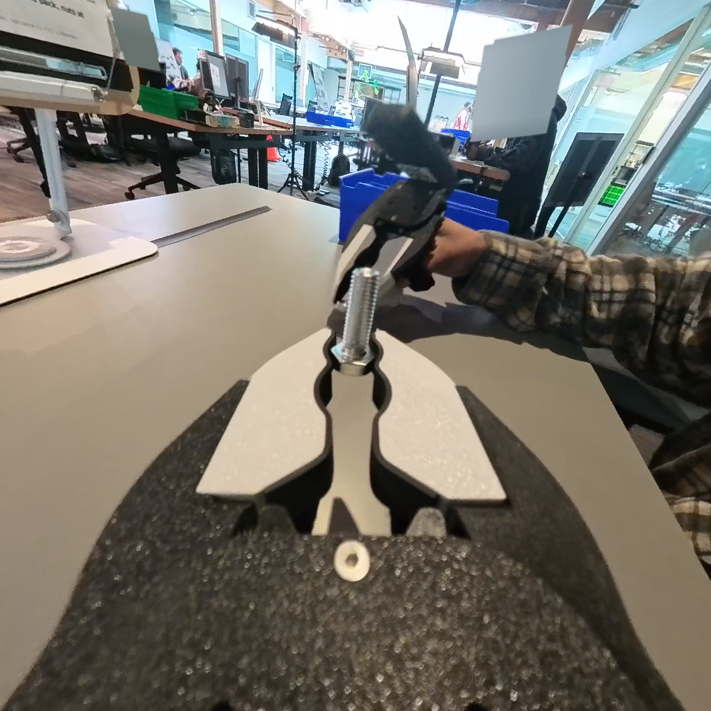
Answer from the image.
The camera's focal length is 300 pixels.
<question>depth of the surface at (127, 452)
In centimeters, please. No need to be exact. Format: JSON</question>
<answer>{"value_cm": 18}</answer>
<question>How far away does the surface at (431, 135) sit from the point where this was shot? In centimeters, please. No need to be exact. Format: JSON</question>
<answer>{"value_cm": 26}</answer>
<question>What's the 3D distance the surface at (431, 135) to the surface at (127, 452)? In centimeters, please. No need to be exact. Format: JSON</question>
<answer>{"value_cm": 33}</answer>
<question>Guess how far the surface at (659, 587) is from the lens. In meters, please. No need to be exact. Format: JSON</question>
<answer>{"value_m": 0.18}</answer>
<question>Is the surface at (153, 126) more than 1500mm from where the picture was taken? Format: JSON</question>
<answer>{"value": true}</answer>
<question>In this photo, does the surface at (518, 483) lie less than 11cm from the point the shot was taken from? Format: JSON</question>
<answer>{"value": true}</answer>
